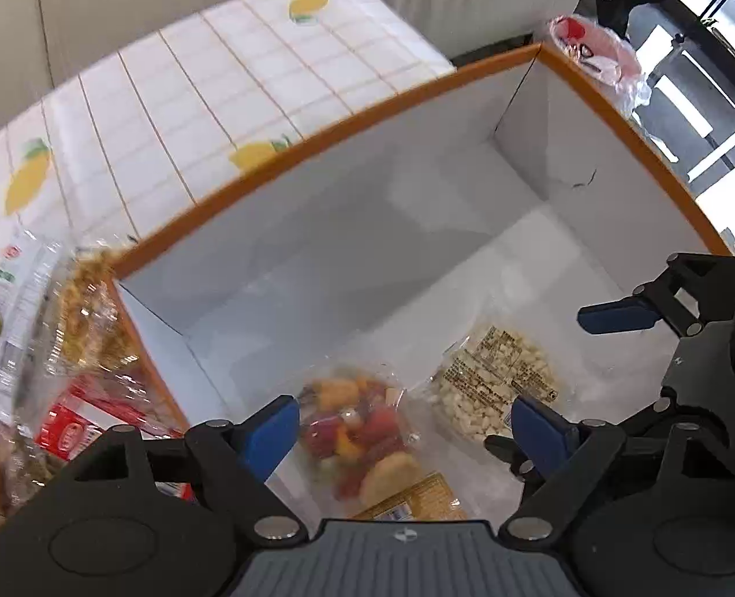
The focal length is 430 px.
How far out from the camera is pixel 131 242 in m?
0.28

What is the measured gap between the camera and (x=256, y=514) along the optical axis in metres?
0.06

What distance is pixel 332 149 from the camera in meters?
0.20

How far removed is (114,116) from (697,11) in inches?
84.09

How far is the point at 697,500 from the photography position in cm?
5.2

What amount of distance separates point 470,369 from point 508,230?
121 mm

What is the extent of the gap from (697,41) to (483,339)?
6.511 ft

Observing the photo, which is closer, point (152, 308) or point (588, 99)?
point (152, 308)

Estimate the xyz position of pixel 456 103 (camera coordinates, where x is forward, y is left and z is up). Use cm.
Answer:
(24.6, -5.4, 12.2)

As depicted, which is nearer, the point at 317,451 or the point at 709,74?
the point at 317,451

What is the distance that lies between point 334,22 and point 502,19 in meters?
0.49

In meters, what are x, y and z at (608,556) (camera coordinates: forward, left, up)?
(0.047, -0.034, -0.038)

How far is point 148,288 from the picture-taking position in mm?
190

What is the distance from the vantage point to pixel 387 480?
0.658 ft

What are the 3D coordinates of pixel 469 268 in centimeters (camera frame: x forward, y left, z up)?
(30.2, -7.3, 2.2)

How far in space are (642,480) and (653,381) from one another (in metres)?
0.26

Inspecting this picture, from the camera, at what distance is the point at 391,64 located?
364 millimetres

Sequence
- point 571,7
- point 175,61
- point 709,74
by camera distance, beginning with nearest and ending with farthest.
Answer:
point 175,61 → point 571,7 → point 709,74

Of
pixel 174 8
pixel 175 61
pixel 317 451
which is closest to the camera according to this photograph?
pixel 317 451

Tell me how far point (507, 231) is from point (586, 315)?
0.374 feet

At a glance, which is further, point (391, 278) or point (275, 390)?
point (391, 278)

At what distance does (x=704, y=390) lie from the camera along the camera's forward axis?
115mm

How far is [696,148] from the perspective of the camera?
1316 millimetres
